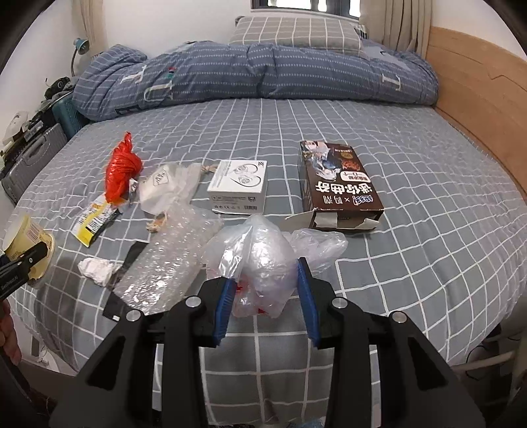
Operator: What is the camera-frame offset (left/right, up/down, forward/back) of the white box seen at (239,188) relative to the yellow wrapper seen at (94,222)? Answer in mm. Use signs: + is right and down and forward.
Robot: 252, -46, 5
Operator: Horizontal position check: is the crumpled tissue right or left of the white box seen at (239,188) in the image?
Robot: left
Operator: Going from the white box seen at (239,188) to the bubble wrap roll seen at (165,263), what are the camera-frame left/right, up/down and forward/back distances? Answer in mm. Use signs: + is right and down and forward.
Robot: -66, 82, -70
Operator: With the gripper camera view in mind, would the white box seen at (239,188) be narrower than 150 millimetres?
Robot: Yep.
